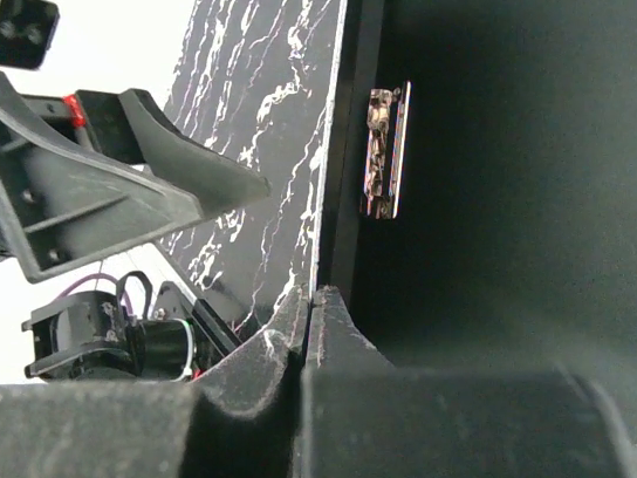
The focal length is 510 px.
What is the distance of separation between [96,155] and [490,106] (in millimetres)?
223

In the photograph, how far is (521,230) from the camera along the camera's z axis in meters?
0.281

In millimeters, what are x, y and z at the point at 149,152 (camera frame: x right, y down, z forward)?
(-110, -56, 335)

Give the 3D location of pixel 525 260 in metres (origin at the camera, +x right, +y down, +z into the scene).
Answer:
(0.115, 0.012, 0.277)

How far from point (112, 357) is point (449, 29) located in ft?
1.243

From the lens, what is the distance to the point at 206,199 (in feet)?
1.092

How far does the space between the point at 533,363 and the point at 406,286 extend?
0.319 ft

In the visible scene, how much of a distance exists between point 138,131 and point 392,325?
211 mm

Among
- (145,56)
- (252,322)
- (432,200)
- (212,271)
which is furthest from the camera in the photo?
(145,56)

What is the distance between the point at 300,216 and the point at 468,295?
0.178 m

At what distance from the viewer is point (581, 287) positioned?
25.2 centimetres

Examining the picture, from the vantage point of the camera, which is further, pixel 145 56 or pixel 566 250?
pixel 145 56

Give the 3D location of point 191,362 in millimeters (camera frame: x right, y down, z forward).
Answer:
(-126, 123, 511)

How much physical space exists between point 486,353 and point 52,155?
9.76 inches

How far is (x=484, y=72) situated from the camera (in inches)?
12.33

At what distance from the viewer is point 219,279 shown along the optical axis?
0.521 m

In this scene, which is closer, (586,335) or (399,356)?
(586,335)

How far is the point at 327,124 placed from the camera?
0.376 meters

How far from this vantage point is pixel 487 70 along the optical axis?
31.1cm

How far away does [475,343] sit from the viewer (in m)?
0.293

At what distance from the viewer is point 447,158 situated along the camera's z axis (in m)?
0.325

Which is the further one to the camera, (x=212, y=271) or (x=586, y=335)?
(x=212, y=271)

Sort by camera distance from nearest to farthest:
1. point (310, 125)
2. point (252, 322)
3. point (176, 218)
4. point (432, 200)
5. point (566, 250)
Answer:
point (176, 218), point (566, 250), point (432, 200), point (310, 125), point (252, 322)
